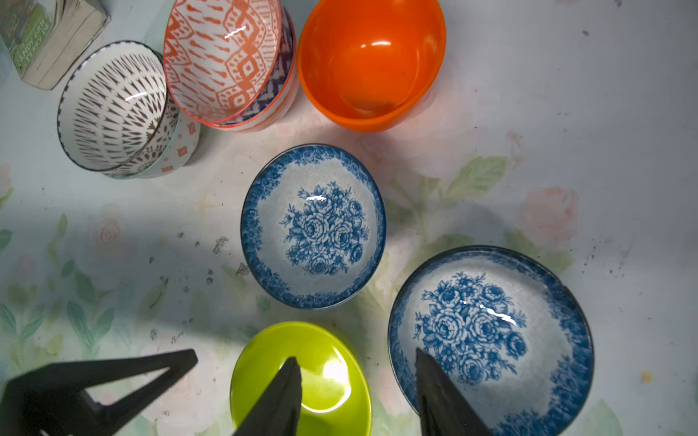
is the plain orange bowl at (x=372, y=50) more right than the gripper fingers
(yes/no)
yes
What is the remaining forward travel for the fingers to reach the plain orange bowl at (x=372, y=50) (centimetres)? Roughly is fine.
21
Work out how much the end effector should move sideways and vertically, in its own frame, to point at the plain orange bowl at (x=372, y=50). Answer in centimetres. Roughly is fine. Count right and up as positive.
(2, 12)
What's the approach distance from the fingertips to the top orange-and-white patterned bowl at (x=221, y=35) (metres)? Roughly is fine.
0.21
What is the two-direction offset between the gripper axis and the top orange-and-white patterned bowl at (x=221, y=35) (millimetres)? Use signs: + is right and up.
(-123, 134)
